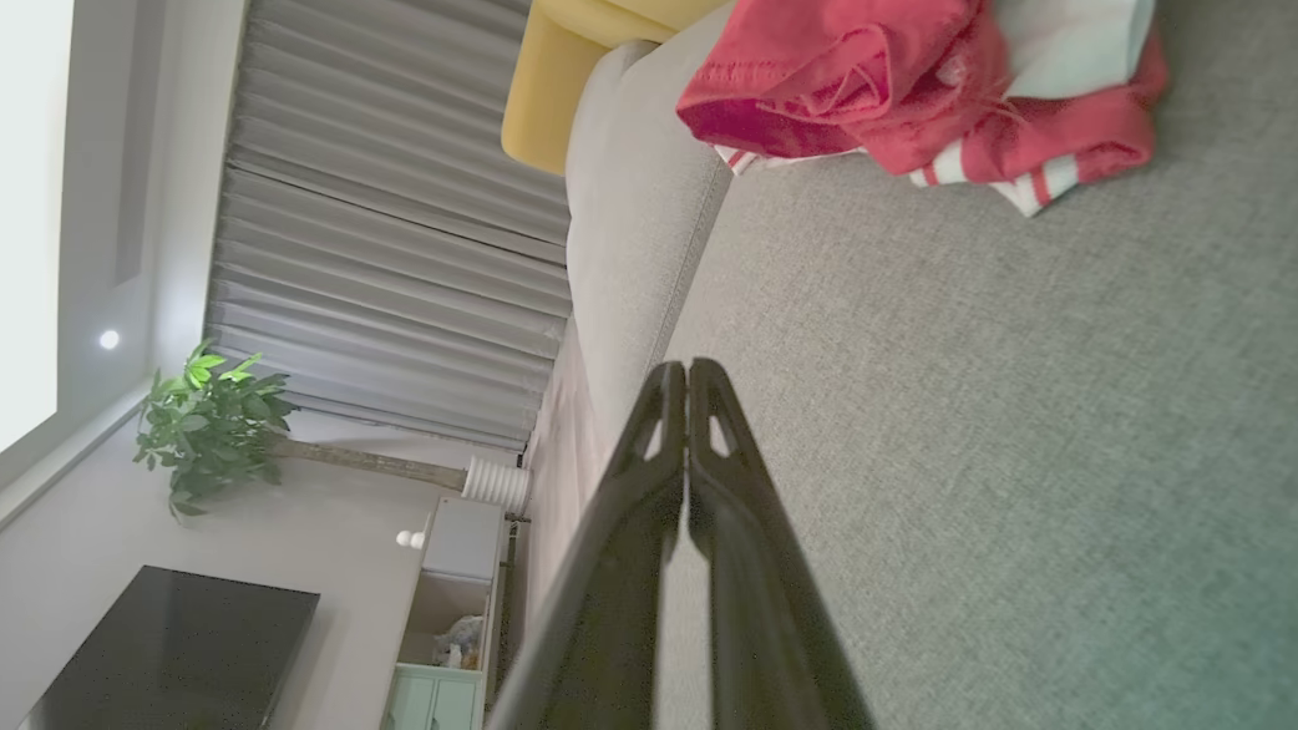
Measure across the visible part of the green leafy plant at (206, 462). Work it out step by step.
True span ≈ 73.1 cm
Endpoints: (195, 514), (226, 369)
Apparent span = sqrt((226 - 195)^2 + (514 - 369)^2) = 148 px
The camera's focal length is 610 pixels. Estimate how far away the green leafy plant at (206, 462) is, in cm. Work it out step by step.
Distance from the camera = focal length * true span / apparent span = 610 * 73.1 / 148 = 301.3 cm
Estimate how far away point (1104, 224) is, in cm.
13.7
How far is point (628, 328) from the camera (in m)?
0.679
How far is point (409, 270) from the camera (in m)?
3.716
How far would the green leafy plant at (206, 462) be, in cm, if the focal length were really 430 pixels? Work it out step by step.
Distance from the camera = focal length * true span / apparent span = 430 * 73.1 / 148 = 212.4 cm
